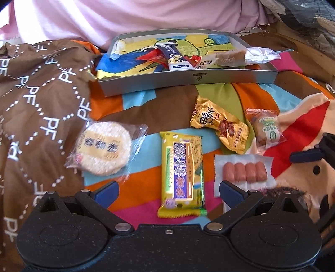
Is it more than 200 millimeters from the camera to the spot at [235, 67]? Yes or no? yes
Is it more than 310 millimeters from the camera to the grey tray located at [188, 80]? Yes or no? no
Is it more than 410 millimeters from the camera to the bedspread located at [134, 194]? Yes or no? no
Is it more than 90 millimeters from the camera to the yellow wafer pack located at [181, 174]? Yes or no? yes
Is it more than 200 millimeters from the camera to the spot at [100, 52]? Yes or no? yes
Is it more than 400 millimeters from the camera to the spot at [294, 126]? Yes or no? no
